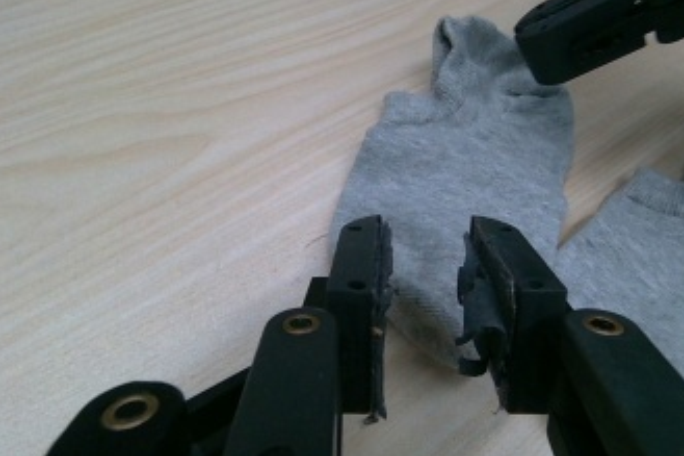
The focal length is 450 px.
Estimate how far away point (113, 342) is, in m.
0.125
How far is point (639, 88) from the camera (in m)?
0.228
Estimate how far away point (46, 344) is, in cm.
12.2
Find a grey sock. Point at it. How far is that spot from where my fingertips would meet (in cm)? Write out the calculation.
Where the fingertips would meet: pixel (427, 263), depth ≈ 11.4 cm
Grey sock: pixel (466, 155), depth ≈ 17.7 cm
Forward = object depth − fingertip depth = 17.7 − 11.4 = 6.3 cm
Right of the fingertips ≈ 2.1 cm
Down from the fingertips ≈ -3.8 cm
Total distance = √(forward² + right² + down²) = √(6.3² + 2.1² + (-3.8)²) = 7.7 cm
